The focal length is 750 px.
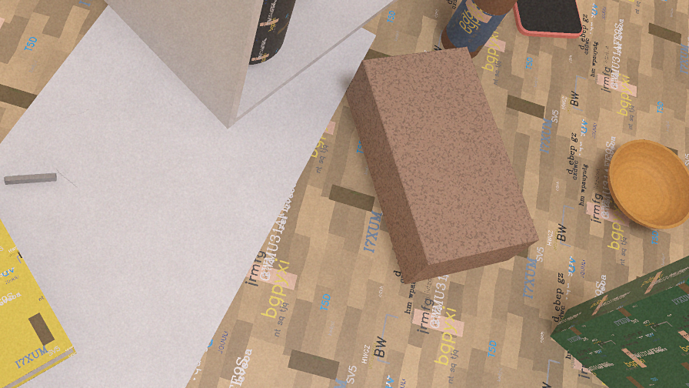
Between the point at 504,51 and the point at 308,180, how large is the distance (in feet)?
0.85

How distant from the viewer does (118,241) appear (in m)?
0.60

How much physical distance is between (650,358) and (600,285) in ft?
0.39

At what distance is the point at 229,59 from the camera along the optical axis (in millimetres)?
570

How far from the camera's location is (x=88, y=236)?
0.60 metres

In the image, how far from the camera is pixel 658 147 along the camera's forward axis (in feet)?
2.42

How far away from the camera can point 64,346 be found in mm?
537

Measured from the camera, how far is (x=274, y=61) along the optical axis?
686mm

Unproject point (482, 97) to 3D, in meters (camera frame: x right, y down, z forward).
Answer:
(0.123, -0.086, 0.663)

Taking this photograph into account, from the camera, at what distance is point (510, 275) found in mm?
675

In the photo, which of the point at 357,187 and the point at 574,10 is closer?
the point at 357,187

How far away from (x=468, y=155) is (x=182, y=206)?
0.805ft

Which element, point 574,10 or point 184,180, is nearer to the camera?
point 184,180

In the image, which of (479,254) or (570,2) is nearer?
(479,254)

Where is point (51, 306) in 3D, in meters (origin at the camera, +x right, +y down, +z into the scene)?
(-0.224, 0.085, 0.570)

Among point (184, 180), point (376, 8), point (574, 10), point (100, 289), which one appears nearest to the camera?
point (100, 289)

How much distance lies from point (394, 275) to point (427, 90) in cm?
16.3

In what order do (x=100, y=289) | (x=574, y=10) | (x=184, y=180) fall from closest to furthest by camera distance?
(x=100, y=289), (x=184, y=180), (x=574, y=10)

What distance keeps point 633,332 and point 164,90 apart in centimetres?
43.7

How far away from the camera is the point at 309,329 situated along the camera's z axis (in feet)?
2.01

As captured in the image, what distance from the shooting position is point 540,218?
0.70 meters

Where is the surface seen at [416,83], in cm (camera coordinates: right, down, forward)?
(6.3, -9.6, 65.1)

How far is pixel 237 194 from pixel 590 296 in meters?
0.34
